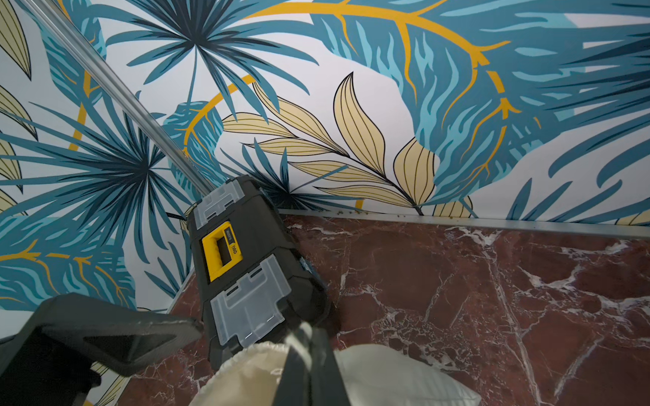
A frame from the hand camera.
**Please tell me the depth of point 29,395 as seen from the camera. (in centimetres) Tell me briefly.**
Point 29,395 lies at roughly 11.9 centimetres from the camera.

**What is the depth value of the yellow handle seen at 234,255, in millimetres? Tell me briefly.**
The yellow handle seen at 234,255 is at a depth of 475 millimetres.

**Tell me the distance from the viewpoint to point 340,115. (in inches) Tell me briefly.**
Point 340,115 lies at roughly 19.5 inches from the camera.

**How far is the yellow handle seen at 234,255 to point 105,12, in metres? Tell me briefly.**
The distance of the yellow handle seen at 234,255 from point 105,12 is about 0.519 metres.

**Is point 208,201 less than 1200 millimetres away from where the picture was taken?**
Yes

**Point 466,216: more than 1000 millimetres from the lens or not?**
No

